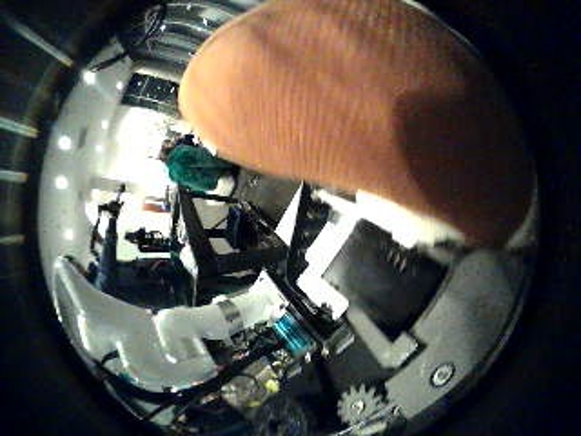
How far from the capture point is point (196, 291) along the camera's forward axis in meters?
0.471

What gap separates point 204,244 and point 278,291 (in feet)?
1.367

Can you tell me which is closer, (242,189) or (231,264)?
(231,264)

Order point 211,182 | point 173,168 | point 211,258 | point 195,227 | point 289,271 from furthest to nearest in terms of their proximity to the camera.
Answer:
point 211,182 > point 173,168 > point 195,227 > point 211,258 > point 289,271

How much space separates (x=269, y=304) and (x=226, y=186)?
179.5cm

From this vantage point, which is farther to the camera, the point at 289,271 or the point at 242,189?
the point at 242,189

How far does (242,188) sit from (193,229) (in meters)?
1.325

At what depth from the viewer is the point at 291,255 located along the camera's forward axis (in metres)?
0.272

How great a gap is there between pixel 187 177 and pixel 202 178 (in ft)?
0.601

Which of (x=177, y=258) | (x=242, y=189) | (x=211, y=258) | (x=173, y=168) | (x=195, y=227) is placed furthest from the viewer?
(x=242, y=189)

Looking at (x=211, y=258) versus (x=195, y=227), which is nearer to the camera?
(x=211, y=258)

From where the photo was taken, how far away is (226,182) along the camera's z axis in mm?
1794

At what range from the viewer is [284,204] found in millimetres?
1315

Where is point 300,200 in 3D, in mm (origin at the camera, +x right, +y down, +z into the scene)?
(23, -26, 261)

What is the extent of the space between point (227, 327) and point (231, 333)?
0.030m

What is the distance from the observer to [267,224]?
1.178m

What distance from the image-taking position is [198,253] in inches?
19.29

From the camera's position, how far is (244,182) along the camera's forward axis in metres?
1.823

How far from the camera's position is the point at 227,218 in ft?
4.453

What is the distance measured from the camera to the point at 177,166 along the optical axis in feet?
4.102

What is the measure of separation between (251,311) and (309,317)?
0.544 feet

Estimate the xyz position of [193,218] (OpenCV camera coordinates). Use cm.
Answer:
(-54.5, 2.5, 68.6)

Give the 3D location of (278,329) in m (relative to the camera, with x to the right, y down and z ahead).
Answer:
(-0.032, 0.384, 0.368)
